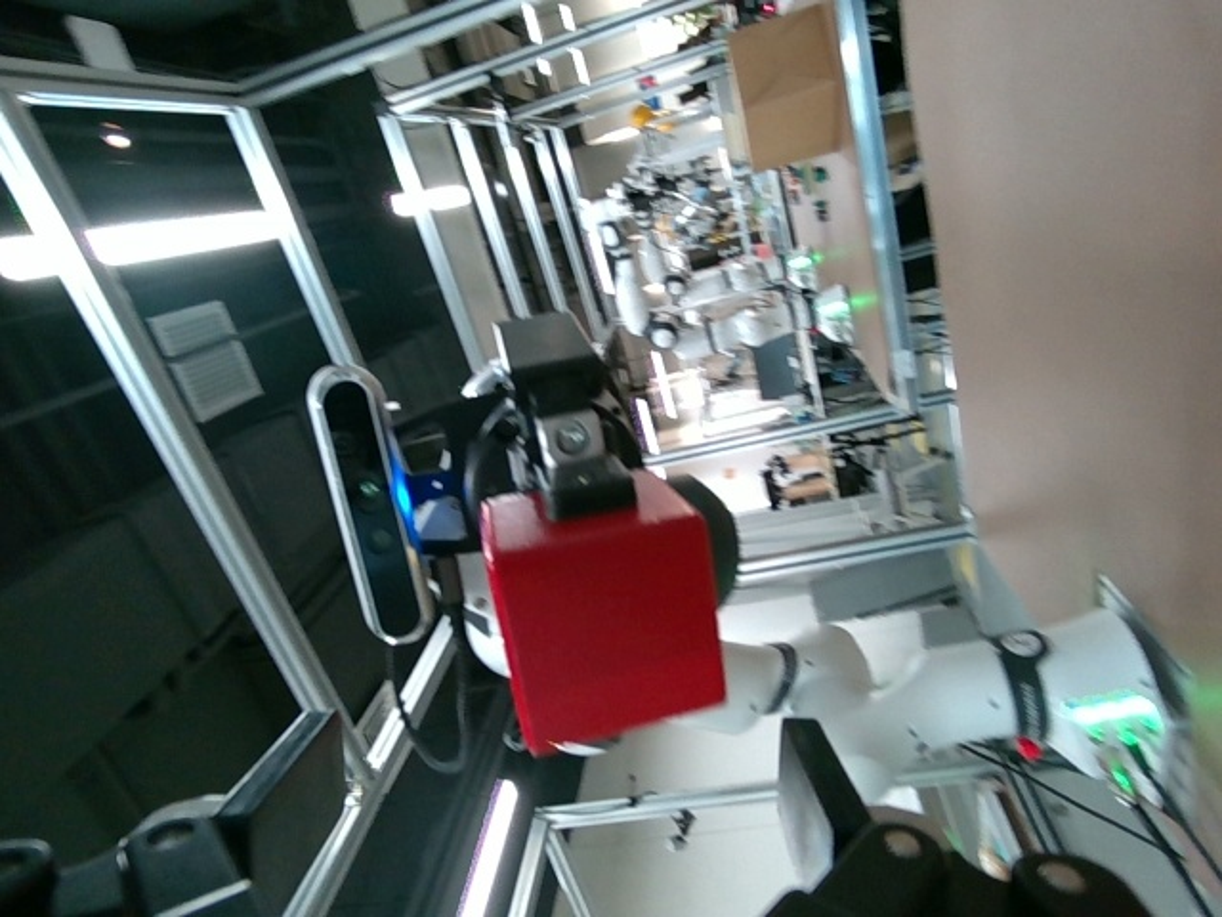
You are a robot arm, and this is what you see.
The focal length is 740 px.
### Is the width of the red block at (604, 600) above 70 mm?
No

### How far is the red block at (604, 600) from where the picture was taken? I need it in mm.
About 172 mm.

